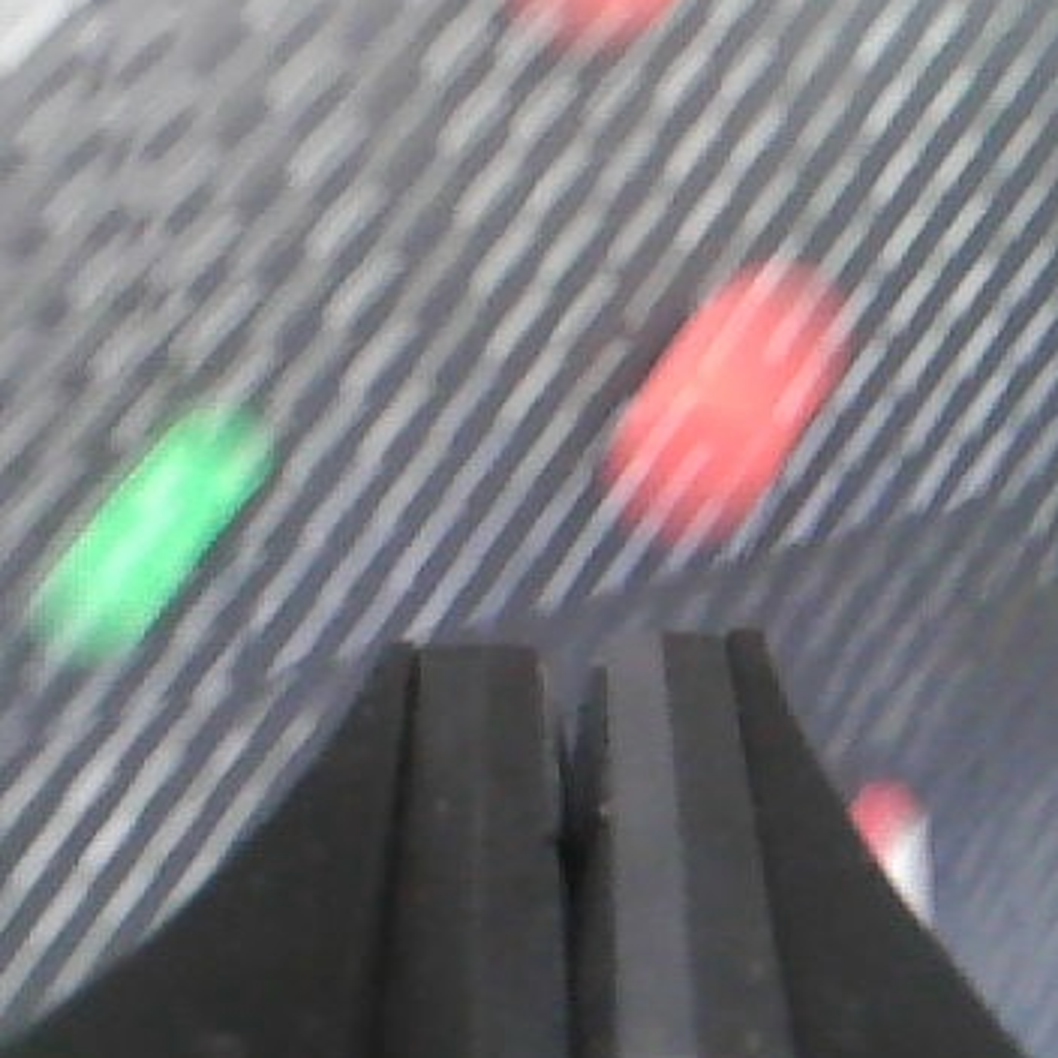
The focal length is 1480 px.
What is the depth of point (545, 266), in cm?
33.8
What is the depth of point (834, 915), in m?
0.08
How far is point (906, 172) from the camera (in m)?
0.35
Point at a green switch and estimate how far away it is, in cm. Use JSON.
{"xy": [169, 509], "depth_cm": 33.4}
